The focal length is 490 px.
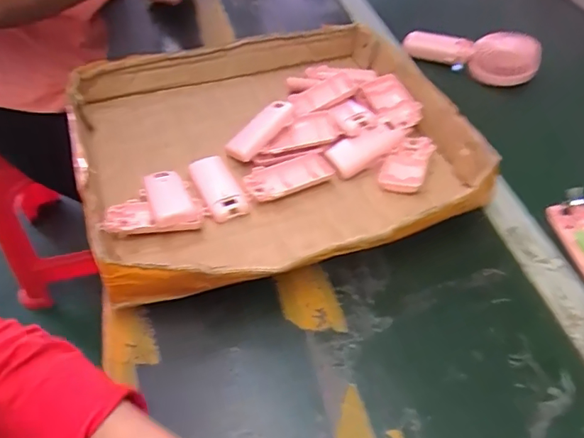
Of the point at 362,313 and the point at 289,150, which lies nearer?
the point at 362,313

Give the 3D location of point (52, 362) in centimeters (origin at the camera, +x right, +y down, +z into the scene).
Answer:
(-15.6, 9.4, 31.8)

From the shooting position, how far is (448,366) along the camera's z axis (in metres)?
0.417

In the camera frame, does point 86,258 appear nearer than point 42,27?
No

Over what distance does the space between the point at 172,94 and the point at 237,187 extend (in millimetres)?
202

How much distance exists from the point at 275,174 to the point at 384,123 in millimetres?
143

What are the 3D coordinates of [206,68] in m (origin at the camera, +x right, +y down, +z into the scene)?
(-0.112, -0.198, 0.645)

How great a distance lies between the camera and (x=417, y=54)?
0.703 meters

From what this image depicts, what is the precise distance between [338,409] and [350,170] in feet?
0.881

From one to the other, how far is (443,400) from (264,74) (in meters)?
0.473

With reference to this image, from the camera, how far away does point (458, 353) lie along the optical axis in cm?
42.5

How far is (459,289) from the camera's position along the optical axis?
1.543ft

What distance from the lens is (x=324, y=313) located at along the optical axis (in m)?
0.450

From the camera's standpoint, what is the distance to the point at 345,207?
525mm

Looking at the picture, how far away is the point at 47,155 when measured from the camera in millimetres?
875

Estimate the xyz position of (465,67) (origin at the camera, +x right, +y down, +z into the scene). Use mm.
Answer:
(253, -221, 716)

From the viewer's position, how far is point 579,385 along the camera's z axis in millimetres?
401

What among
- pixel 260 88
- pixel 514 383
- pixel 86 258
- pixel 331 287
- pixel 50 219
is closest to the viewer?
pixel 514 383

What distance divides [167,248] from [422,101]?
336 millimetres

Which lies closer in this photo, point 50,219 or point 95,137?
point 95,137

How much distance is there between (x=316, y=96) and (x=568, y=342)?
377 mm

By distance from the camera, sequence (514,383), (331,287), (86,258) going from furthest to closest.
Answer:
(86,258) > (331,287) > (514,383)

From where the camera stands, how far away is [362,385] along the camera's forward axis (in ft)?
1.334
